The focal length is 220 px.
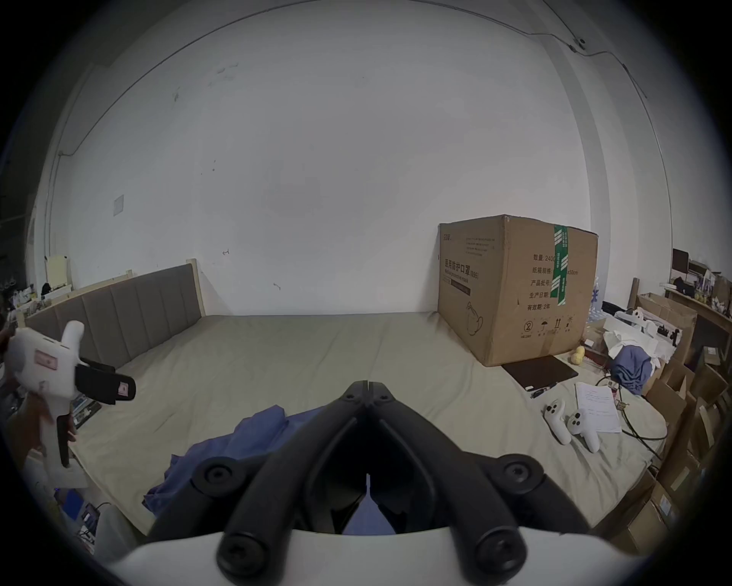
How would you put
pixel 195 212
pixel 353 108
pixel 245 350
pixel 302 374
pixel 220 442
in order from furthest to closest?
pixel 195 212 → pixel 353 108 → pixel 245 350 → pixel 302 374 → pixel 220 442

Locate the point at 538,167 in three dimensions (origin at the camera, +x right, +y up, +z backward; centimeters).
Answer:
(111.2, 81.4, -94.8)

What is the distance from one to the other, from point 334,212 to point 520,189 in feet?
3.718

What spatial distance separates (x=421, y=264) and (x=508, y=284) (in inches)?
24.52

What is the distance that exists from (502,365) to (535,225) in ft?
1.553

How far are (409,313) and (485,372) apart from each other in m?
0.611

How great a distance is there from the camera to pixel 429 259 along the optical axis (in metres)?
1.154

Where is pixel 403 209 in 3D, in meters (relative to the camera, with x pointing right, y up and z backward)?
(0.202, 0.446, -1.084)

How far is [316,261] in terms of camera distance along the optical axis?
115.4 centimetres

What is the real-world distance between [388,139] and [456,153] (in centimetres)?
38.6

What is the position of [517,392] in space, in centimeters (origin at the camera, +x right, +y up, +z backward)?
(43.3, -28.4, -48.1)

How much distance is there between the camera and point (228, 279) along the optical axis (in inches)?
46.14

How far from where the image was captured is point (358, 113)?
3.070 ft

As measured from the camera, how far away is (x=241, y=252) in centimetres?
113.4

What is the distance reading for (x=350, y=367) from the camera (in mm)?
676

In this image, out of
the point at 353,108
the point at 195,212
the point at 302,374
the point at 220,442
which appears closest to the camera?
the point at 220,442

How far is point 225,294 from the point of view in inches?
47.04

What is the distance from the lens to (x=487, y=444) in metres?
0.340

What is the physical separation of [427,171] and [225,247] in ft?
4.082

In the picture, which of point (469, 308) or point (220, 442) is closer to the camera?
point (220, 442)

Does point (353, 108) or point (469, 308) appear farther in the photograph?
point (353, 108)

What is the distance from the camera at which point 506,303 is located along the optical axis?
1.903 feet

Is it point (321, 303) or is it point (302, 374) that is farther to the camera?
point (321, 303)
